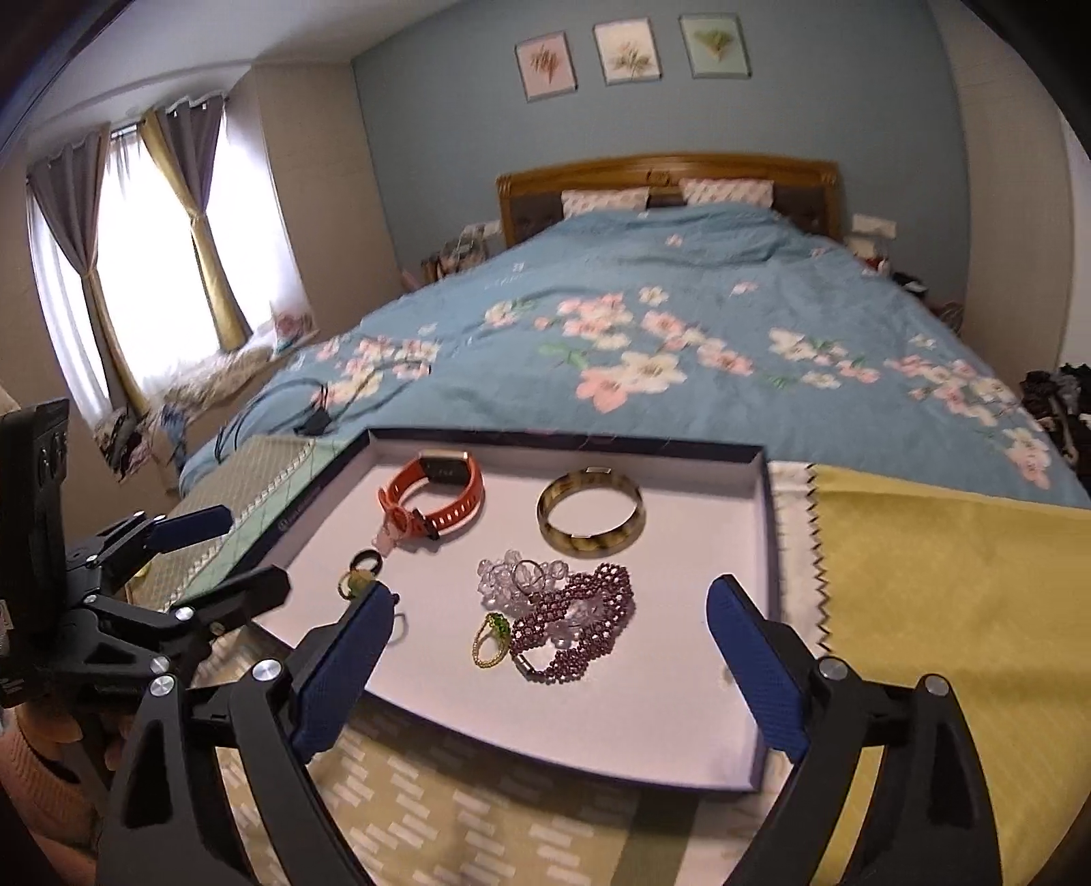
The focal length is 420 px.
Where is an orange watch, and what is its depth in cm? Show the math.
Pixel: (437, 465)
Edges: (376, 535), (476, 462)
Apparent span = √((476 - 376)² + (535 - 462)²) = 124 px
Actual span ≈ 8.1 cm
Distance from the camera = focal length × actual span / apparent span = 420 × 8.1 / 124 = 27.4 cm
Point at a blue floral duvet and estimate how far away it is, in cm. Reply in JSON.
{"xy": [721, 324], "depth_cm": 70.5}
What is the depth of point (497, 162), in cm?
193.0
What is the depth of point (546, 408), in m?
0.481
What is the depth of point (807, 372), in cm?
52.1
